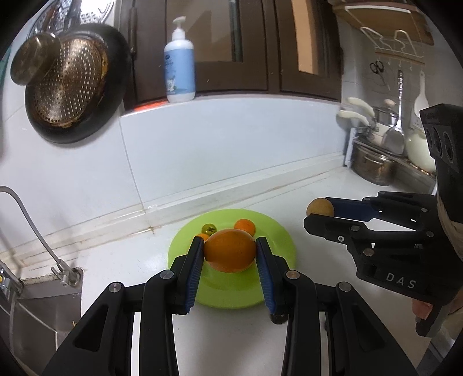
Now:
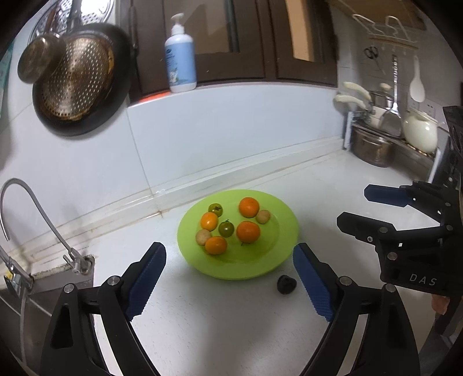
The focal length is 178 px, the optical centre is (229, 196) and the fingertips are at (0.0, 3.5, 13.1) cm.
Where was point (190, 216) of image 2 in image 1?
[182, 235]
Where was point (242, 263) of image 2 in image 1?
[235, 290]
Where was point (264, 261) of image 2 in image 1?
[257, 288]
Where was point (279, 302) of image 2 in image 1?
[272, 332]
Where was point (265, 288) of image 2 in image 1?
[257, 319]
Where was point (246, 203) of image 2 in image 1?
[241, 225]
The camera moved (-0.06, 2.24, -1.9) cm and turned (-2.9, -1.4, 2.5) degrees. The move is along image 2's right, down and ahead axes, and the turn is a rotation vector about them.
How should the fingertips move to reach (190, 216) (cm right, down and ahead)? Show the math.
In image 1: (182, 235)
Lens distortion: too large to triangulate
Depth by eye ≈ 35.0 cm
Right of the camera ≈ -7.7 cm
Down from the camera ≈ 4.1 cm
From the fingertips = (right, down, depth) - fingertips = (-7.7, 4.1, 35.0) - (0.0, 3.5, 13.1) = (-7.7, 0.6, 21.9) cm
If I closed now, would that point be between the fingertips? no
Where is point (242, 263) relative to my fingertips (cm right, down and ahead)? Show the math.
In image 1: (235, 290)
Lens distortion: too large to triangulate
Depth by eye ≈ 26.3 cm
Right of the camera ≈ 2.1 cm
Down from the camera ≈ 10.4 cm
From the fingertips = (right, down, depth) - fingertips = (2.1, 10.4, 26.3) - (0.0, 3.5, 13.1) = (2.1, 6.9, 13.2) cm
If I closed now, would that point be between the fingertips? no
